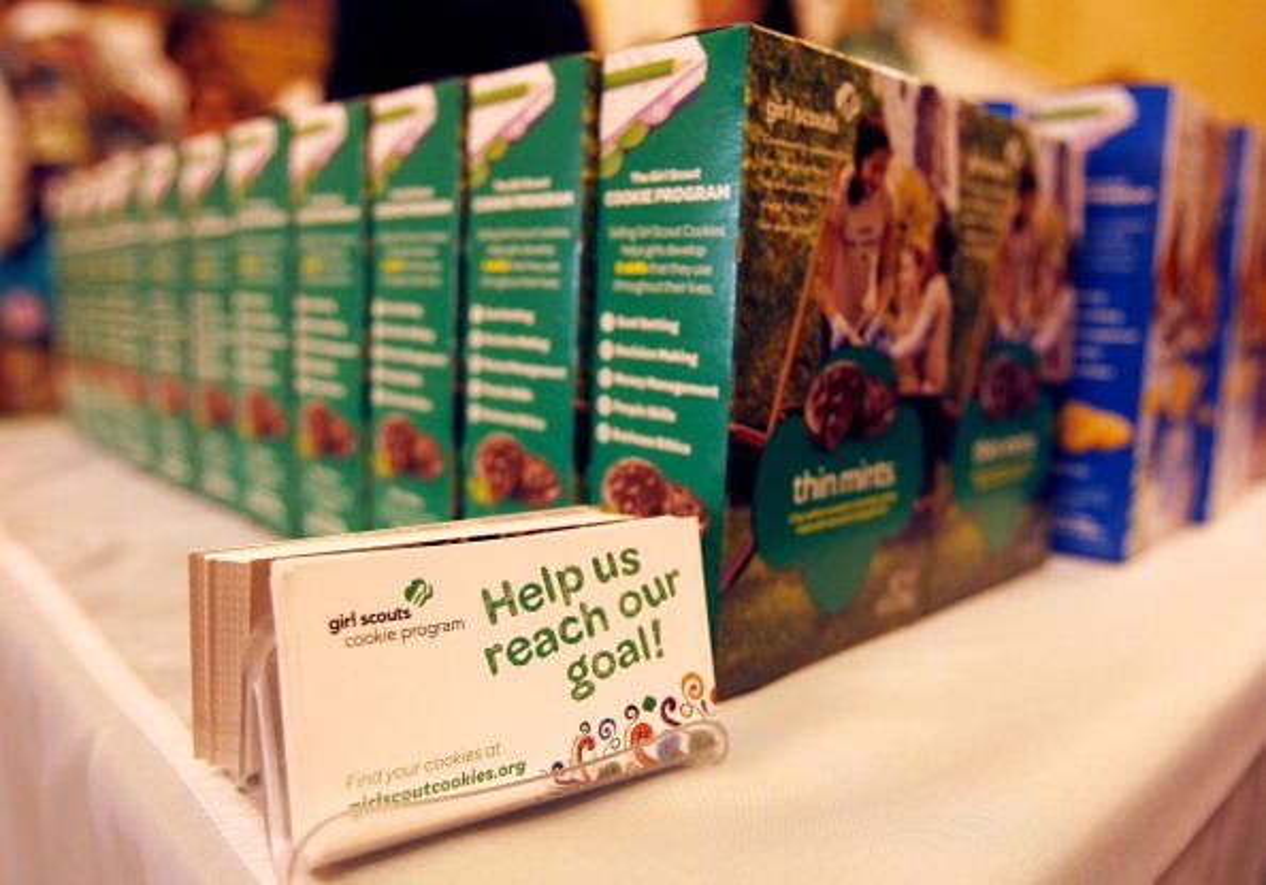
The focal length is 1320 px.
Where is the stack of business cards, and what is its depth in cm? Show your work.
Position in the image: (250, 606)
Edges: (195, 666), (587, 508)
Apparent size = sqrt((587 - 195)^2 + (666 - 508)^2) = 423 px
Physical size: about 8.2 cm
Distance from the camera = focal length * physical size / apparent size = 1320 * 8.2 / 423 = 25.6 cm
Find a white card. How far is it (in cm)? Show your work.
Position in the image: (478, 666)
Edges: (286, 726), (704, 598)
Apparent size = sqrt((704 - 286)^2 + (726 - 598)^2) = 437 px
Physical size: about 8.4 cm
Distance from the camera = focal length * physical size / apparent size = 1320 * 8.4 / 437 = 25.4 cm
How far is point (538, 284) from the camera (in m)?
0.34
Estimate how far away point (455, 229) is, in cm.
36.0
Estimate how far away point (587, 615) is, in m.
0.27
